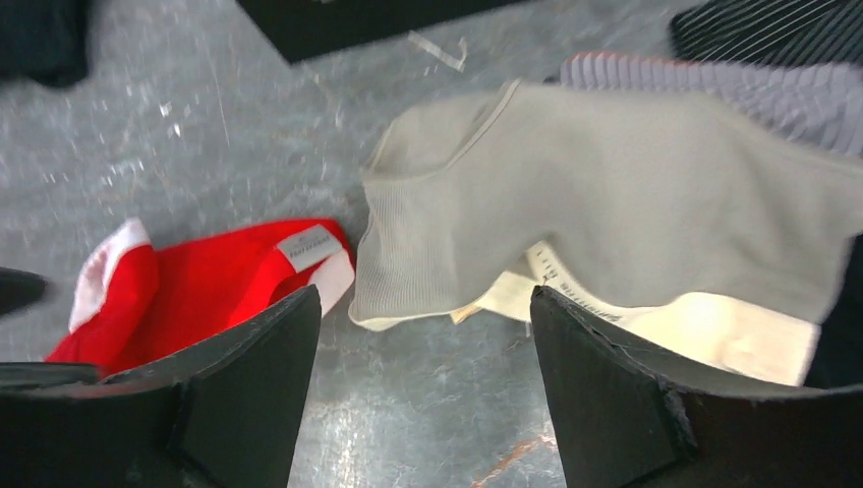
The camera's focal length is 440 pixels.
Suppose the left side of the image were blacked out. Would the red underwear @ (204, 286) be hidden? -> Yes.
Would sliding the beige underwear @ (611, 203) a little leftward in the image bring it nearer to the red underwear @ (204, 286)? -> Yes.
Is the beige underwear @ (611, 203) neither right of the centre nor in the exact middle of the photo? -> No.
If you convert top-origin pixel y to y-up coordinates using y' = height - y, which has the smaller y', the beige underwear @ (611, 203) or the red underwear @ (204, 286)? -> The red underwear.
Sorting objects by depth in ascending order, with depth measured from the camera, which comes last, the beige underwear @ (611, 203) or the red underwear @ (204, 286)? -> The red underwear.
